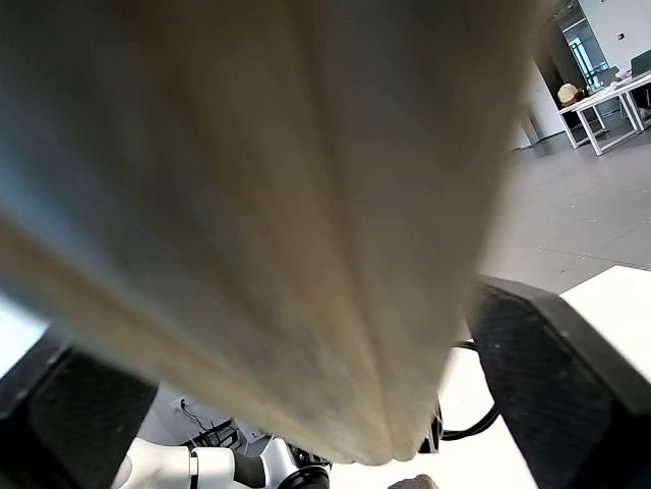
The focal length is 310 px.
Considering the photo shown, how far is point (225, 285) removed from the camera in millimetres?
72

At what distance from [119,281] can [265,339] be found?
3.8 cm

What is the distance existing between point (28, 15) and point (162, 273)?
0.230ft

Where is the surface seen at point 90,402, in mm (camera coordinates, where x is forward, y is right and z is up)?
(58, -44, -26)

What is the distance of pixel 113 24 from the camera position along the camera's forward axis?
7.3 centimetres

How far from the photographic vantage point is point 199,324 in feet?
0.224

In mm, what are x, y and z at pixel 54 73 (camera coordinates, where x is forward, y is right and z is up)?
(78, -69, 49)

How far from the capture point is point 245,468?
396 millimetres

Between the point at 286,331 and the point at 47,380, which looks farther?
the point at 286,331

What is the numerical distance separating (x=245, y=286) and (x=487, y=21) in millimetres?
93

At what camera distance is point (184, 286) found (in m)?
0.072

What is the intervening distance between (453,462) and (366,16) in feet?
1.722

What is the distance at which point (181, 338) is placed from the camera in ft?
0.221

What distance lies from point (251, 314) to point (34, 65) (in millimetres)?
84

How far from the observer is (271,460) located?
0.408 metres

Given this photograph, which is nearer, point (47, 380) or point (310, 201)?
point (47, 380)

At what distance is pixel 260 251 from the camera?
0.244 feet

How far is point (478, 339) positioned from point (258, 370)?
0.053 metres

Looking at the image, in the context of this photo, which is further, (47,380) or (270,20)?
(270,20)

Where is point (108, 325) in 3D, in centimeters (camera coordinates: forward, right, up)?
(6.1, -4.3, -1.2)

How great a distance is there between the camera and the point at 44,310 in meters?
0.070
